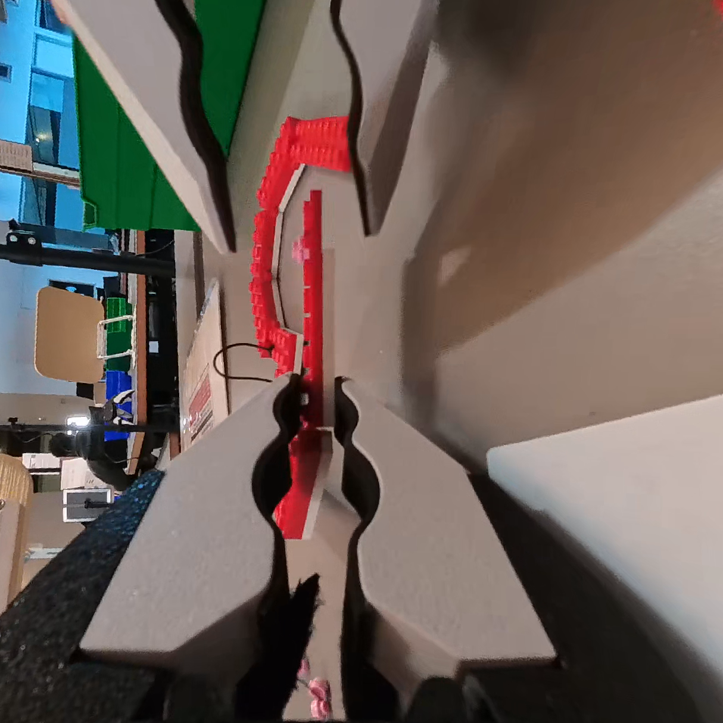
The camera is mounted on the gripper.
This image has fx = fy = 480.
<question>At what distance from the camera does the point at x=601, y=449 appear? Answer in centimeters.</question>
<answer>Around 9 centimeters.</answer>
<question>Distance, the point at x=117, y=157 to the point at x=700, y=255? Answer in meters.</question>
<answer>Around 0.37 meters.</answer>
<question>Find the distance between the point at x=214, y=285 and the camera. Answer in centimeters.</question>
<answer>Around 38 centimeters.</answer>
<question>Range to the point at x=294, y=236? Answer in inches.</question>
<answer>Around 9 inches.</answer>
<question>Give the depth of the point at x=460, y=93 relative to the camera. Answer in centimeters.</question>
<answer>Around 14 centimeters.</answer>
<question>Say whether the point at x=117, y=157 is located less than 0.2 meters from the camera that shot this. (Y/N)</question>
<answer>N.</answer>
